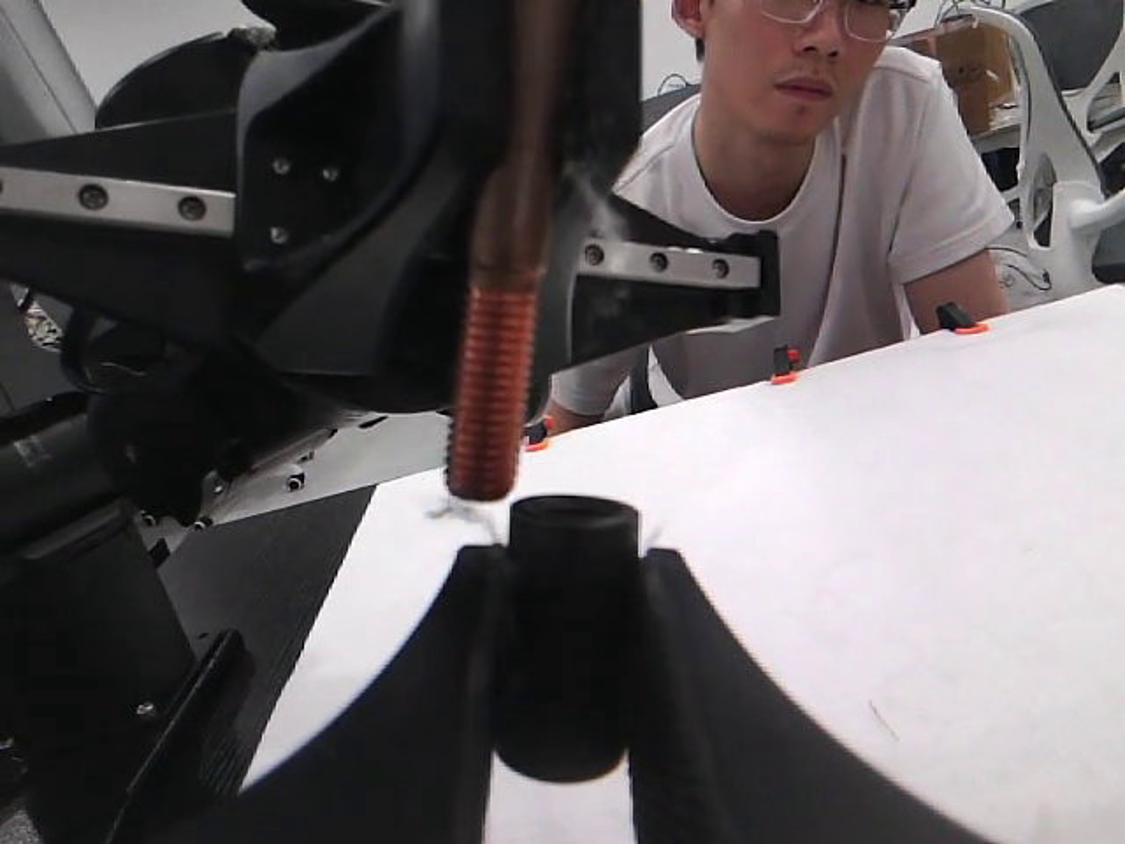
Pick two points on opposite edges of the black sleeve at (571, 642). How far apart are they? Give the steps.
Actual span ≈ 3.4 cm
Edges: (566, 783), (578, 497)
Span in the image = √((578 − 566)² + (783 − 497)²) = 286 px
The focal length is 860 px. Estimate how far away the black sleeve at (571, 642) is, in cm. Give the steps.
Distance from the camera = focal length × actual span ÷ span in the image = 860 × 3.4 ÷ 286 = 10.2 cm
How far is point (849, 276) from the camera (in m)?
0.711
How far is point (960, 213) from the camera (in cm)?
69.9
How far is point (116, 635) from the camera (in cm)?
39.2
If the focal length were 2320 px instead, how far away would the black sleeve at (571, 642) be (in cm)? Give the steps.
Distance from the camera = focal length × actual span ÷ span in the image = 2320 × 3.4 ÷ 286 = 27.6 cm
